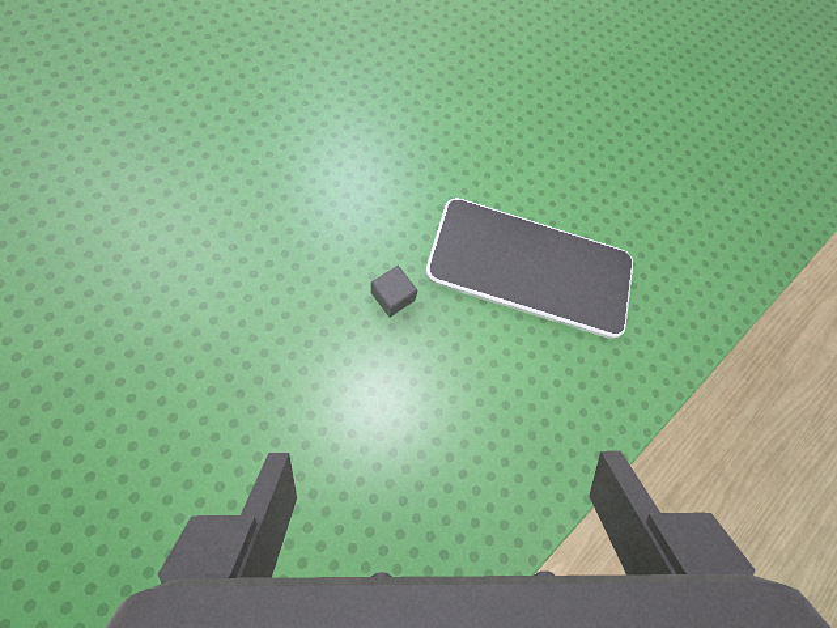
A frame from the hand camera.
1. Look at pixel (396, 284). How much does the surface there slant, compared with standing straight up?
90°
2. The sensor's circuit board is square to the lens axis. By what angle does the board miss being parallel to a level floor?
19°
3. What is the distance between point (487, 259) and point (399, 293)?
7.7 cm
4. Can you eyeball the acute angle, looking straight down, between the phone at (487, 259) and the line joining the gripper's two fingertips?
16°
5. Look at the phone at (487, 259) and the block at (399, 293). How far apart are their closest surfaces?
1.8 cm
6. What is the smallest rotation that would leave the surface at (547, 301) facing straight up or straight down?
0°
